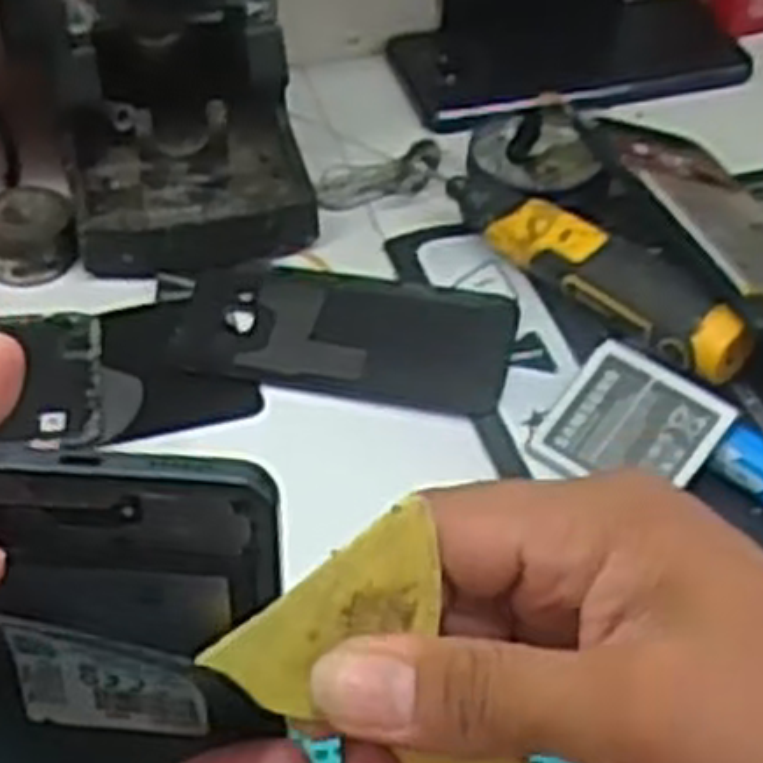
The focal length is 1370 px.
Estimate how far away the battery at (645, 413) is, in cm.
47.7
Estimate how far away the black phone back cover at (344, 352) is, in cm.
53.1
